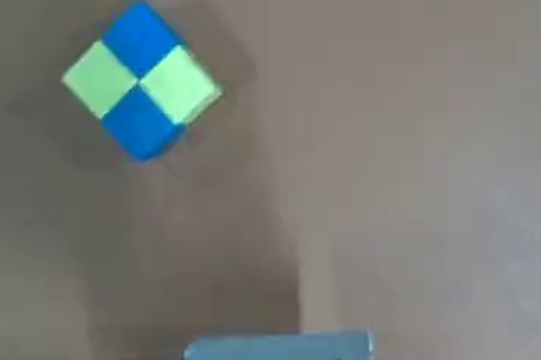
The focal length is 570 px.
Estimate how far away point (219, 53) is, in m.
0.22
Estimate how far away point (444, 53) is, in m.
0.22
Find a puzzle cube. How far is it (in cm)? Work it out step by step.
Pixel: (136, 78)
Endpoints: (101, 38), (183, 128)
Size in pixels = sqrt((183 - 101)^2 + (128 - 38)^2) = 122 px
Real size: about 4.1 cm
Depth = focal length * real size / size in pixels = 570 * 4.1 / 122 = 19.2 cm
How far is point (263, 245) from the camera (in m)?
0.23
